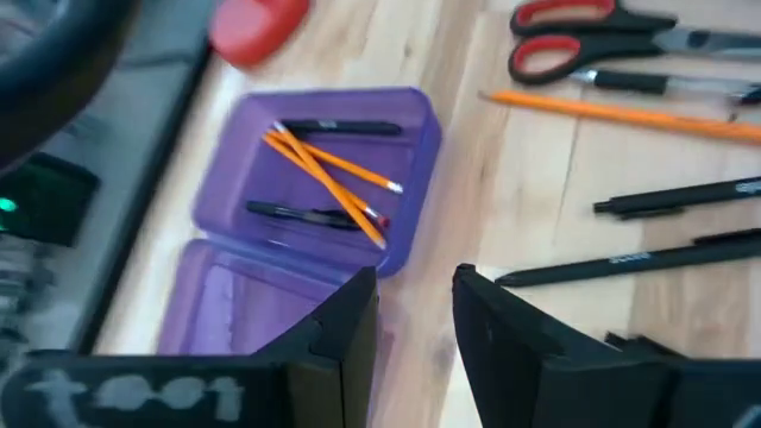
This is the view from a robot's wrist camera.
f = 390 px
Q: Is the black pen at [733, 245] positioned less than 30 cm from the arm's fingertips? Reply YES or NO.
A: YES
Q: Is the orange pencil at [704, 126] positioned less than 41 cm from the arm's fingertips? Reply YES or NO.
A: YES
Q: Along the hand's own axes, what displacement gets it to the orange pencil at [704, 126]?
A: 16.5 cm to the right, 3.1 cm up and 11.7 cm forward
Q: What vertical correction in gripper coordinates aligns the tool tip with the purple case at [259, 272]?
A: 9.6 cm down
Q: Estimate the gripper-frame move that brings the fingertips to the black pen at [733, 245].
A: 16.0 cm to the right, 2.1 cm down and 7.4 cm forward
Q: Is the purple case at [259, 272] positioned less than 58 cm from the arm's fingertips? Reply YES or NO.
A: YES
